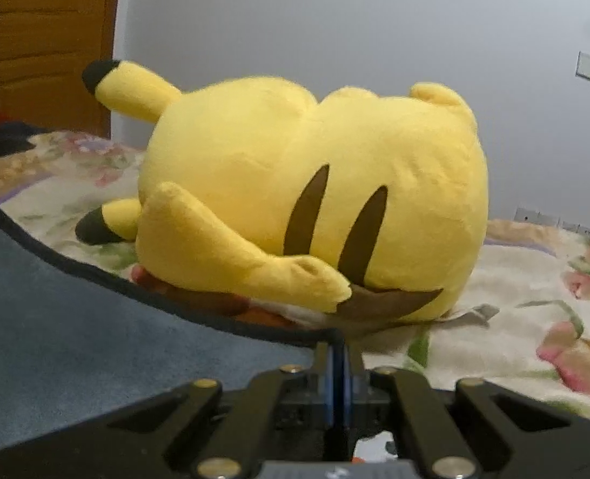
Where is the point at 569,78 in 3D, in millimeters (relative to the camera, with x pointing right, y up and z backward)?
(903, 563, -1037)

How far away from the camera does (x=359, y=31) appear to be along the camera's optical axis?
124.8 centimetres

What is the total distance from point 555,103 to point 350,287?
1222 millimetres

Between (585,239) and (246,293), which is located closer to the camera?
(246,293)

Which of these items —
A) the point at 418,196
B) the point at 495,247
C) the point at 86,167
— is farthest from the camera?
the point at 86,167

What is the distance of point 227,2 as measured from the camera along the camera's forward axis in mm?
1358

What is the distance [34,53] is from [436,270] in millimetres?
1617

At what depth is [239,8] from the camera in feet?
4.44

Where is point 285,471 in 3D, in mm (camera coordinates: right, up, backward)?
(-2, -36, -55)

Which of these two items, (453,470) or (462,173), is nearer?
(453,470)

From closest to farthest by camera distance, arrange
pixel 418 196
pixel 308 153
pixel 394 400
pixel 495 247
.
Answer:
pixel 394 400, pixel 418 196, pixel 308 153, pixel 495 247

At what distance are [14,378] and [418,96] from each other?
42.9 centimetres

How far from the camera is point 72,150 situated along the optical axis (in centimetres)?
74.0

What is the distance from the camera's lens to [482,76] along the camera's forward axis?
1.16 metres

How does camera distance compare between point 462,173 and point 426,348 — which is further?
point 426,348

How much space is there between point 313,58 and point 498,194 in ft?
2.71

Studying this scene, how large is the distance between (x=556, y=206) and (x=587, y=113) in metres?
0.37

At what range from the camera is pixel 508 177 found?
1.25 metres

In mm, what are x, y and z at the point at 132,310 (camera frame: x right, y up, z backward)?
(-78, -32, -177)

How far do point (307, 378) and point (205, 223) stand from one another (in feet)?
0.75

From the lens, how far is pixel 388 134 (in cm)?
34.2

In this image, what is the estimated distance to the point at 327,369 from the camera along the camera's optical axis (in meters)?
0.11

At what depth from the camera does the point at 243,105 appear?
388mm
